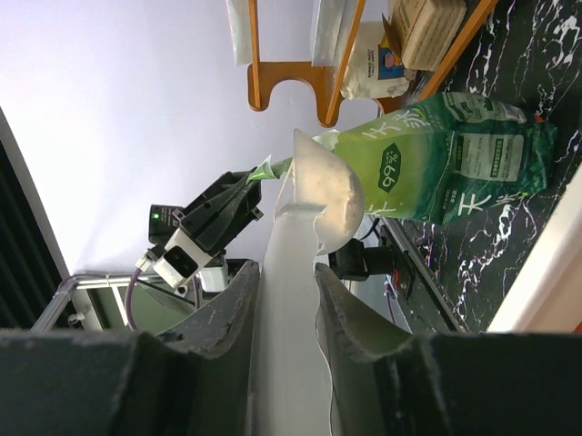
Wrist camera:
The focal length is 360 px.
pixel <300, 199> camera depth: 172 mm.
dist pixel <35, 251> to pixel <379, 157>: 3032 mm.
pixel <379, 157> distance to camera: 328 mm.
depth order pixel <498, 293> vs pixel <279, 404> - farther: Pixel <498, 293>.
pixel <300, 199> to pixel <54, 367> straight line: 144 mm.
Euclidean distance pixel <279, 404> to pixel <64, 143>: 1029 mm.
